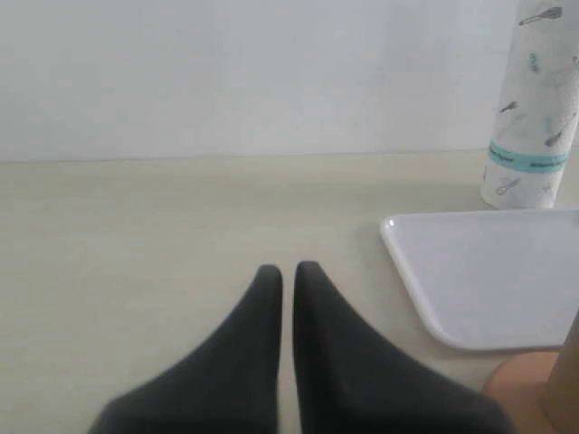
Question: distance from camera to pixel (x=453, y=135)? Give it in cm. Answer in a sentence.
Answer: In this image, the depth of pixel (x=453, y=135) is roughly 69.3cm.

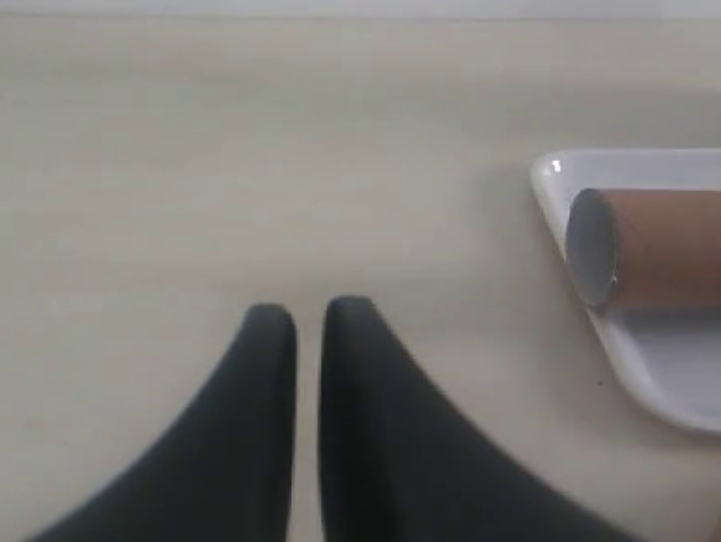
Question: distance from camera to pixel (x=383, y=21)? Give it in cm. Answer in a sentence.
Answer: In this image, the depth of pixel (x=383, y=21) is roughly 67.0cm.

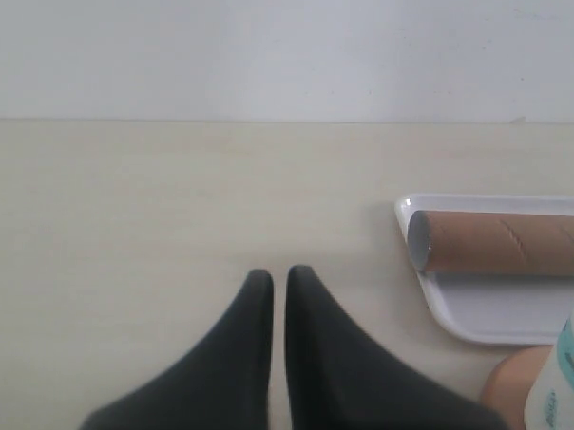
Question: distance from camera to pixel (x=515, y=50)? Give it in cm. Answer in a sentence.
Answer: In this image, the depth of pixel (x=515, y=50) is roughly 62.8cm.

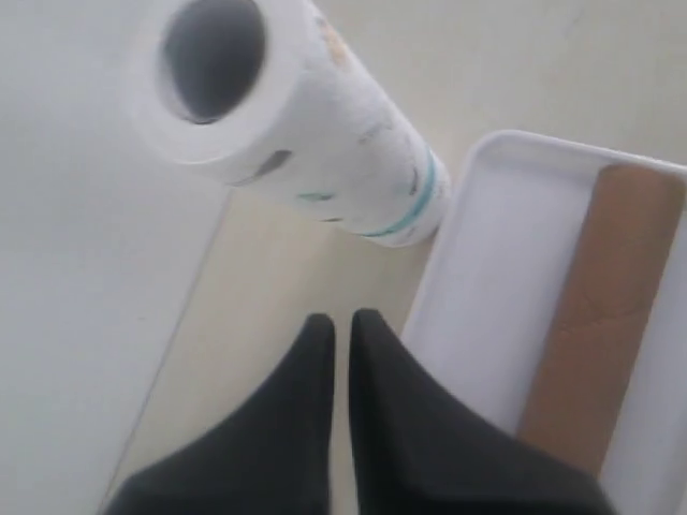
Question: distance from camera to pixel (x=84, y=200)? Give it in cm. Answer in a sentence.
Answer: In this image, the depth of pixel (x=84, y=200) is roughly 36.0cm.

